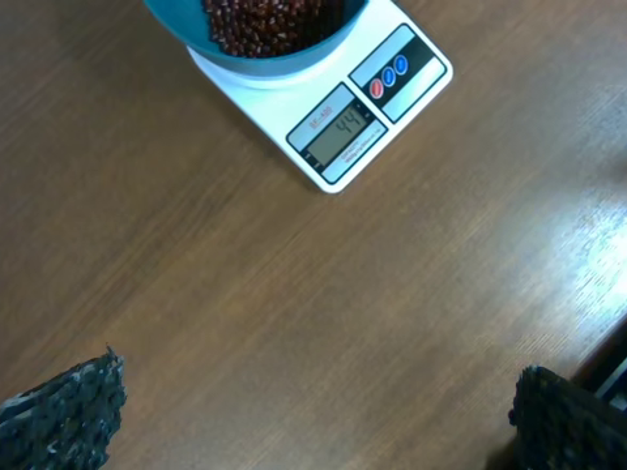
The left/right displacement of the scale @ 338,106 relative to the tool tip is 0.01 m to the right.
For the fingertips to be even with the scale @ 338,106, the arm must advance 0.29 m.
